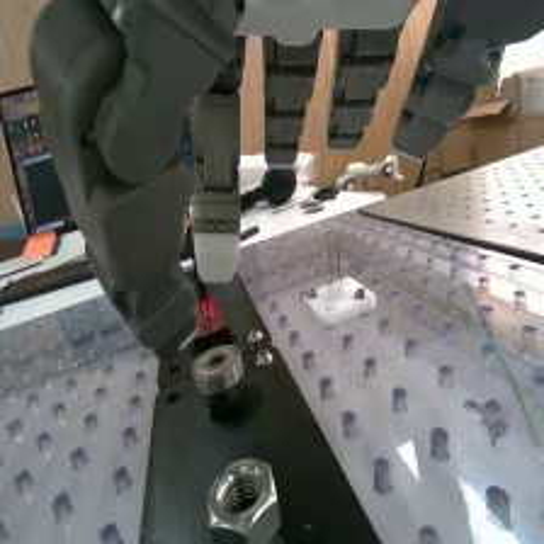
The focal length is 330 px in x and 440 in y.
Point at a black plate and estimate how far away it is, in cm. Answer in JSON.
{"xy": [176, 486], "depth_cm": 12.2}
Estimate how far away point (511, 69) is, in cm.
249.9
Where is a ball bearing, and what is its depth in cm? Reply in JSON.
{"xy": [219, 367], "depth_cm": 15.2}
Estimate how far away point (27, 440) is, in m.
0.184
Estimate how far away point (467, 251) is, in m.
0.258
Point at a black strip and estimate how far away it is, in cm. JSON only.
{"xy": [290, 455], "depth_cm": 12.3}
